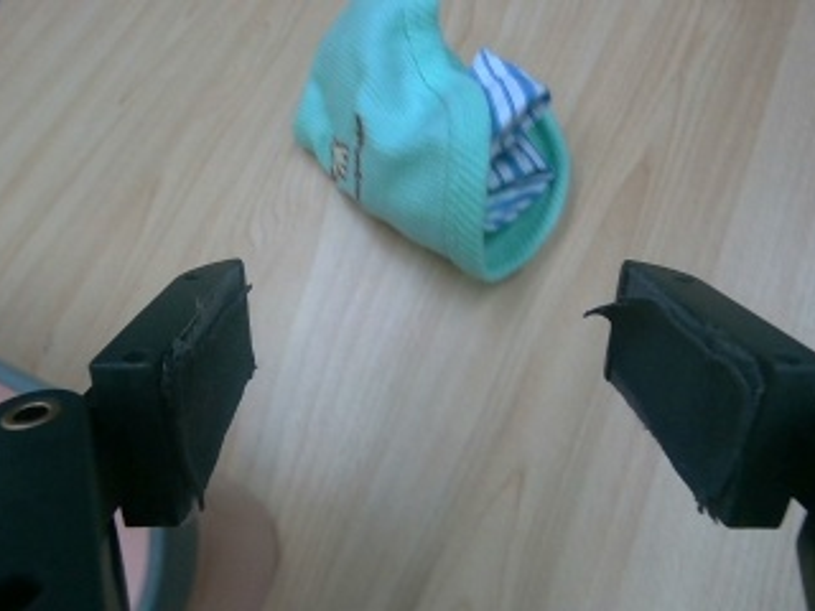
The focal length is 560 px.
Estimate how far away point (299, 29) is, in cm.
32.6
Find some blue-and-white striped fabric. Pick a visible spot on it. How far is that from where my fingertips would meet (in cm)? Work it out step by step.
Where the fingertips would meet: pixel (437, 342), depth ~ 11.4 cm
Blue-and-white striped fabric: pixel (518, 95), depth ~ 21.4 cm
Forward = object depth - fingertip depth = 21.4 - 11.4 = 10.0 cm
Right of the fingertips ~ 4.0 cm
Down from the fingertips ~ -8.9 cm
Total distance = sqrt(forward**2 + right**2 + down**2) = sqrt(10.0**2 + 4.0**2 + (-8.9)**2) = 14.0 cm
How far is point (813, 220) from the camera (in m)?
0.214
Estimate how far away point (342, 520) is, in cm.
20.9
